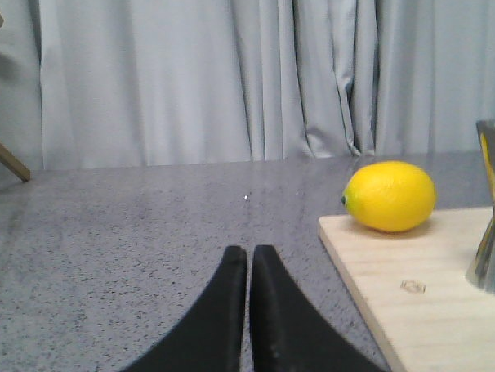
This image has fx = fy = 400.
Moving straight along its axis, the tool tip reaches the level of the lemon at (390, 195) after 227 millimeters.
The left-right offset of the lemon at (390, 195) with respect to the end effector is 129 millimeters right.
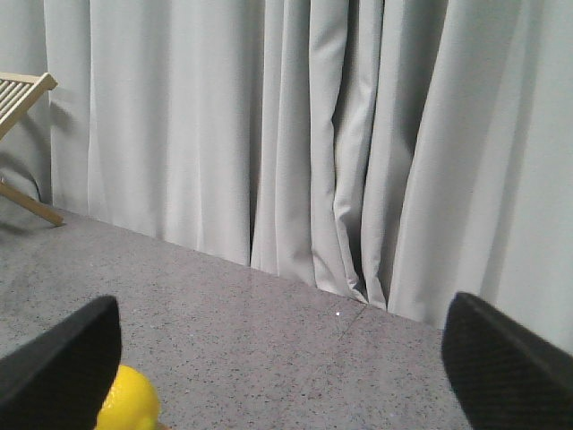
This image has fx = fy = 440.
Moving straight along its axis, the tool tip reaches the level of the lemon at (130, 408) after 146 millimeters.
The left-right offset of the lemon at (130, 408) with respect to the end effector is 111 millimeters left.
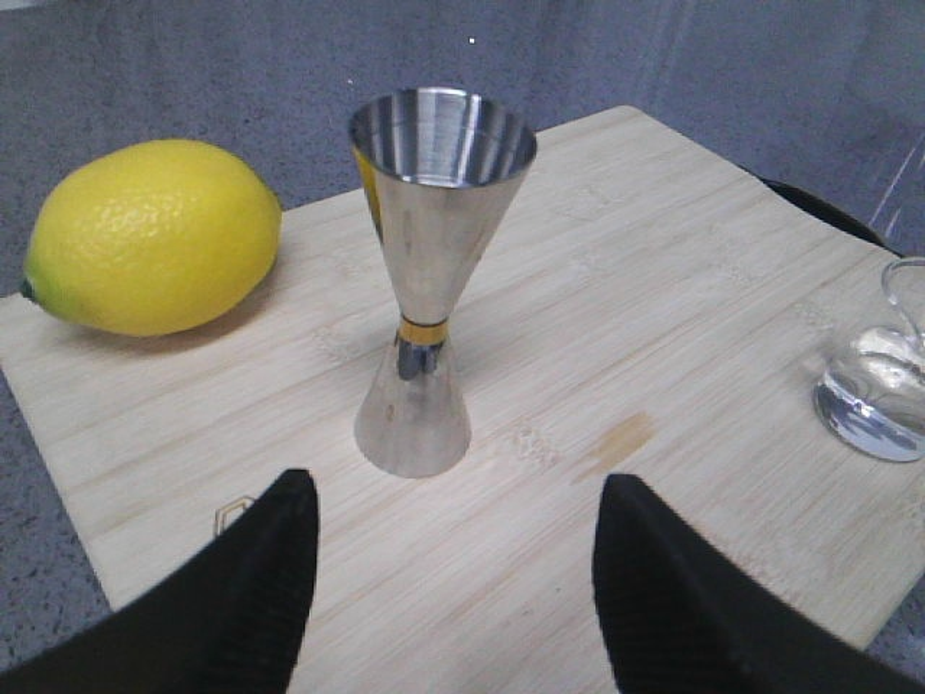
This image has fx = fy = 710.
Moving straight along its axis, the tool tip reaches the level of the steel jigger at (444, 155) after 99 millimeters.
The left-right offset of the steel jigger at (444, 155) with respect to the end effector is 3 millimeters left.
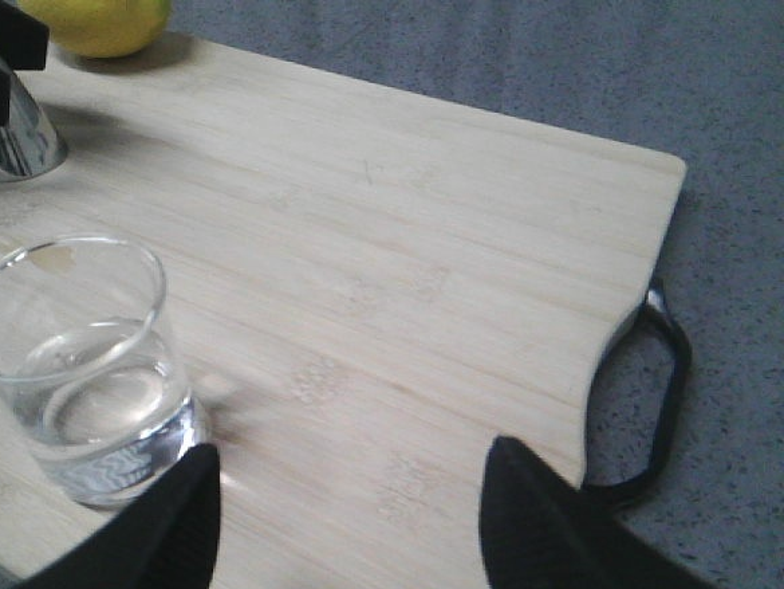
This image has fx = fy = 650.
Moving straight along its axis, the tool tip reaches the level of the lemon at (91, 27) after 271 millimeters.
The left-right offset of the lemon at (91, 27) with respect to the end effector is 134 millimeters left.
